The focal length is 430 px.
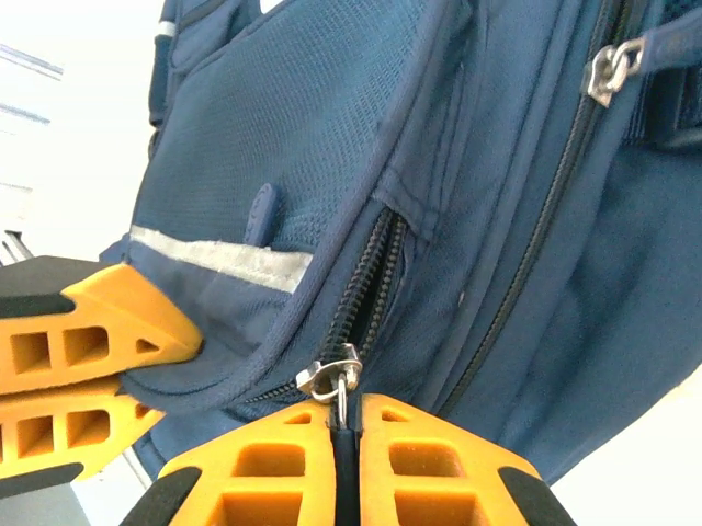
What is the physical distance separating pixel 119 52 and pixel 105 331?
18.69 inches

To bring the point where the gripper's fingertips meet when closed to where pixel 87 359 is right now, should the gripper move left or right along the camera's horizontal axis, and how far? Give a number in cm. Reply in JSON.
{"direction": "left", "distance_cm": 6.9}

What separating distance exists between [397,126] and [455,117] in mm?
19

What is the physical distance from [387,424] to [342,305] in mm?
31

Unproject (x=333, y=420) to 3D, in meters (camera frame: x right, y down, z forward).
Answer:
(-0.003, 0.029, 0.078)

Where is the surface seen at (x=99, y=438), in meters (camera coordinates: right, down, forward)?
(-0.066, 0.046, 0.111)

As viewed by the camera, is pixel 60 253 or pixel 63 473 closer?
pixel 63 473

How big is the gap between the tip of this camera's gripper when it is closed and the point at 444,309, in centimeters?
4.0

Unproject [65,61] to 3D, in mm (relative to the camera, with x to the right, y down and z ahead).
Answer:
(-388, -270, 572)

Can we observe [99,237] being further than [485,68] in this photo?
Yes

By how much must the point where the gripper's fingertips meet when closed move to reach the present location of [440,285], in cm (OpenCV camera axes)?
(2.3, -2.9, 2.2)

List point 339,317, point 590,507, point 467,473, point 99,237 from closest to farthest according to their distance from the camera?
point 467,473 → point 339,317 → point 590,507 → point 99,237

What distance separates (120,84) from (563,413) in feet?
1.69

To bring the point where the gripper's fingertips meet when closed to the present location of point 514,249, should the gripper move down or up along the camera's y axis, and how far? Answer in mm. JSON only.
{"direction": "up", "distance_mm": 39}

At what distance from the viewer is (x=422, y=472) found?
7.3 centimetres

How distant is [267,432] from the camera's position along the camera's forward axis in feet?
0.24

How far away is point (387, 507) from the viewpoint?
5.4 cm

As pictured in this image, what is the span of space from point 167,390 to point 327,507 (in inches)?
2.78

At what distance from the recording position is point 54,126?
1.858 ft

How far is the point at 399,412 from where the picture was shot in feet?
0.27

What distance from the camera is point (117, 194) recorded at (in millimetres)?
440

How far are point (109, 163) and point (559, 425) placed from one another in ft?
1.59

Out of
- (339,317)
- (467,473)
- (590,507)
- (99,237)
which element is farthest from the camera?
(99,237)

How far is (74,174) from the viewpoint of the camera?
514mm

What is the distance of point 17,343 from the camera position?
10.1 cm

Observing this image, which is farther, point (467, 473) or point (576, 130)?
point (576, 130)

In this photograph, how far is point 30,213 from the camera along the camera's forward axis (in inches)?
23.41
